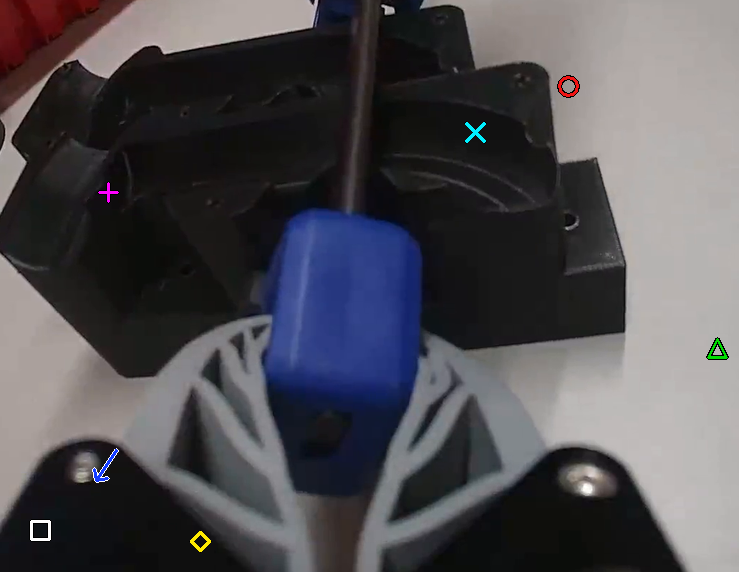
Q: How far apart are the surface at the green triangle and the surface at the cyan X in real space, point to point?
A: 7.2 centimetres
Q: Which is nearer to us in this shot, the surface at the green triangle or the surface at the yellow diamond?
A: the surface at the yellow diamond
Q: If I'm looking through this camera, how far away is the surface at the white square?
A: 7.2 centimetres
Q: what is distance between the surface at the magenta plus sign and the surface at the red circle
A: 15.6 centimetres
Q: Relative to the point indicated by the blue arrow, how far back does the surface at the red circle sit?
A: 15.1 centimetres
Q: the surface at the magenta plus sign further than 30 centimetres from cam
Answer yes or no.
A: no
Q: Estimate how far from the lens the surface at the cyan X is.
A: 13.9 centimetres
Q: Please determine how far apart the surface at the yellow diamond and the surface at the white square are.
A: 1.7 centimetres
